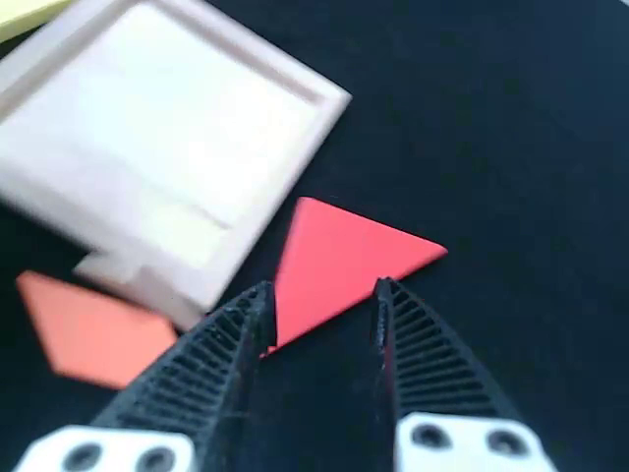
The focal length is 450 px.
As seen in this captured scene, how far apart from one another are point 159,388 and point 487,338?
0.147m

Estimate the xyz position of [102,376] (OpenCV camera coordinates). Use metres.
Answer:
(-0.065, 0.046, 0.140)

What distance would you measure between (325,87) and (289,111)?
0.022 metres

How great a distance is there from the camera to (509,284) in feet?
0.670

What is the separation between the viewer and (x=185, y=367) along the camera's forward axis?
3.84 inches

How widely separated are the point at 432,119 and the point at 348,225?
0.086 metres

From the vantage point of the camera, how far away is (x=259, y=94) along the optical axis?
20.6 centimetres

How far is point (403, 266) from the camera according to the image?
185 mm

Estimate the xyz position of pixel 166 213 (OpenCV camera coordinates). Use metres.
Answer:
(-0.055, -0.006, 0.172)

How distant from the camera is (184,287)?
0.158 metres

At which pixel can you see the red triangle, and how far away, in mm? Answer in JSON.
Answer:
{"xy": [344, 257], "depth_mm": 179}

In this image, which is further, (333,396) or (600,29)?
(600,29)

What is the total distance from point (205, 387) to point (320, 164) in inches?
5.09

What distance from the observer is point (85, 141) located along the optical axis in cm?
17.5

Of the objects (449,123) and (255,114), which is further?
(449,123)

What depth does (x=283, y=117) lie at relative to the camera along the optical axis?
0.205 metres

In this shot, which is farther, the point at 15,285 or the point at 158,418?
the point at 15,285

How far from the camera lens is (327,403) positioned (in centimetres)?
16.3
